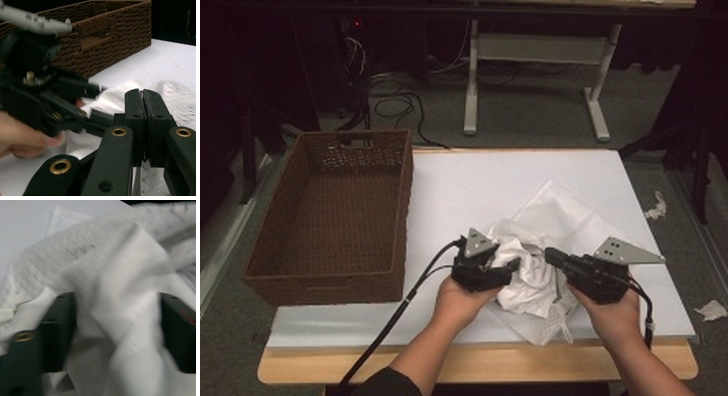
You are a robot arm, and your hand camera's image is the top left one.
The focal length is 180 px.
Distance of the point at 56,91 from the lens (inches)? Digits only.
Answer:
8.3
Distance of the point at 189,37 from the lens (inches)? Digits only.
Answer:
61.5
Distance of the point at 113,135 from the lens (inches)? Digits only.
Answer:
2.8
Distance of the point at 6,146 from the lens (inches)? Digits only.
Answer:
8.3
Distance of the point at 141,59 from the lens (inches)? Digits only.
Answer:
17.1
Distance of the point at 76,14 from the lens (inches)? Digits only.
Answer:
23.9
